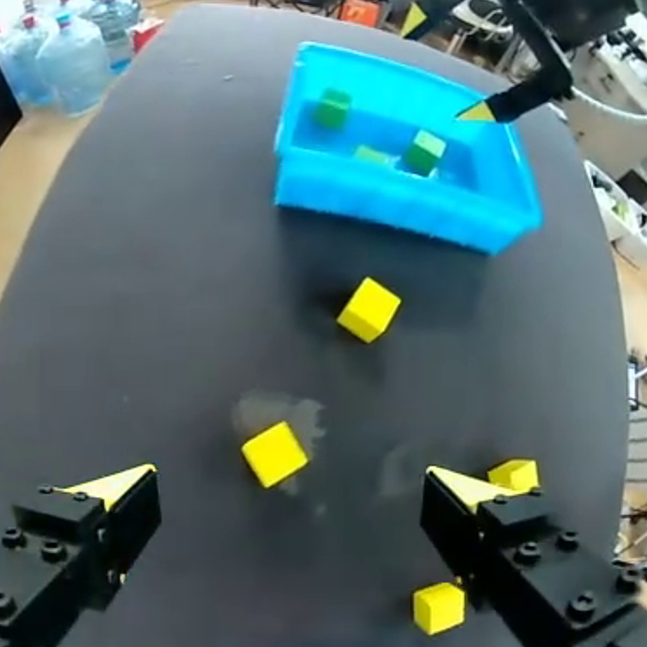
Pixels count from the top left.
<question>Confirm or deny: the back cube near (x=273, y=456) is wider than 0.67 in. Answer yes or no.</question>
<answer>yes</answer>
